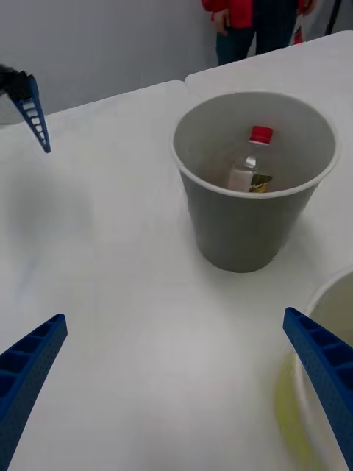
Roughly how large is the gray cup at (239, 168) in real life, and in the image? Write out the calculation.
True size ≈ 24.1 cm
Endpoints: (196, 237), (287, 96)
Apparent size = sqrt((287 - 196)^2 + (237 - 96)^2) = 168 px
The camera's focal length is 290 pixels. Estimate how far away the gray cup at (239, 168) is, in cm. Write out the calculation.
Depth = focal length * true size / apparent size = 290 * 24.1 / 168 = 41.6 cm
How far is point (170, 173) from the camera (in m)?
0.653
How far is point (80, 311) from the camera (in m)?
0.484
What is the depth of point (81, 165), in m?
0.691
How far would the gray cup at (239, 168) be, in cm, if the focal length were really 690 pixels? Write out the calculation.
Depth = focal length * true size / apparent size = 690 * 24.1 / 168 = 99.0 cm
